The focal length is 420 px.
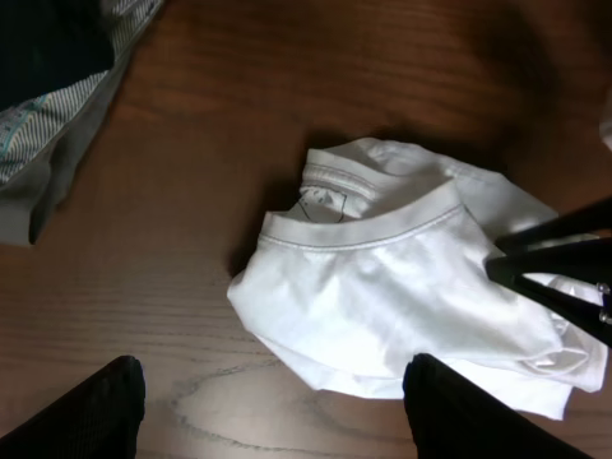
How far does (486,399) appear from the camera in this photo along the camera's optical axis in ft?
0.238

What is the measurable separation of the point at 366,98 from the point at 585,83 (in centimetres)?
18.7

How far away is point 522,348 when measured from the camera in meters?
0.263

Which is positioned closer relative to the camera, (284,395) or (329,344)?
(329,344)

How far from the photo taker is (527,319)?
0.864ft

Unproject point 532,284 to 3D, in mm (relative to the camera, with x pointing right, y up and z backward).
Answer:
(127, -31, -242)

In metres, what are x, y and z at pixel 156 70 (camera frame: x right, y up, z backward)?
(-0.107, 0.113, -0.287)

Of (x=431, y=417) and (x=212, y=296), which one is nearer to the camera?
(x=431, y=417)

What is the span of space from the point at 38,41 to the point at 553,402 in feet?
1.314

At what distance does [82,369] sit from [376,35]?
13.09 inches

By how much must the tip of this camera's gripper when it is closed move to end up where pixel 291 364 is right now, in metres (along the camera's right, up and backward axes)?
(-0.003, -0.061, -0.196)

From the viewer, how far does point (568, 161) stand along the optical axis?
35.5cm

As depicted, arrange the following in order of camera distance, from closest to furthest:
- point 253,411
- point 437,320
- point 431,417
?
point 431,417
point 437,320
point 253,411

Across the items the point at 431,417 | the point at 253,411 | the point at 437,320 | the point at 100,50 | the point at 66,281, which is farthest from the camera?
the point at 253,411

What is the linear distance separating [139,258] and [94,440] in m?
0.242

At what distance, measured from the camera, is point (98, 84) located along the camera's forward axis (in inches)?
9.29

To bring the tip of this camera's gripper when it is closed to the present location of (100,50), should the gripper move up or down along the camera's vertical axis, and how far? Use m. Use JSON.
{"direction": "up", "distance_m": 0.127}

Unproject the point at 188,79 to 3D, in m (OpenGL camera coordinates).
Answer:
(-0.085, 0.108, -0.292)

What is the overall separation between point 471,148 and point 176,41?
238 millimetres

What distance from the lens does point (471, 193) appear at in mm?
286

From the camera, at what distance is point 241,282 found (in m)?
0.271

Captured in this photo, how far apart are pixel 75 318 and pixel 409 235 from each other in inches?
9.46

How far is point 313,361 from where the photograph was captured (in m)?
0.287

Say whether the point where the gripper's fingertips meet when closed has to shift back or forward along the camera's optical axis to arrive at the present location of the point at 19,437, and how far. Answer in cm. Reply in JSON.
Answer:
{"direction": "back", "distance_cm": 3.9}

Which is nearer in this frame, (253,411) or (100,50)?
(100,50)

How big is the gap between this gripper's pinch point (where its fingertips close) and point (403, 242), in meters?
0.178

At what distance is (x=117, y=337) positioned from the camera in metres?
0.296
